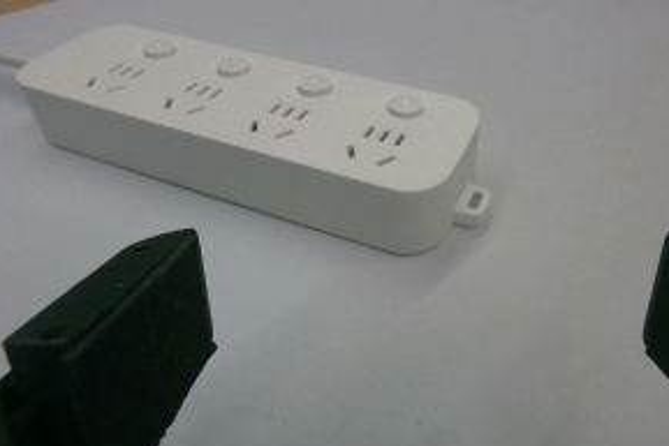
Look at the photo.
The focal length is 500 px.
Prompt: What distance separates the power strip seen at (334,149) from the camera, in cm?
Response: ~18.9 centimetres

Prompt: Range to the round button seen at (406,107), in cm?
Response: ~20.5 centimetres

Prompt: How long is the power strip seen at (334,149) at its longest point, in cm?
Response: ~20.4 centimetres

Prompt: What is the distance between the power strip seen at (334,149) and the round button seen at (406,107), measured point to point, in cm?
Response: ~3.8 centimetres

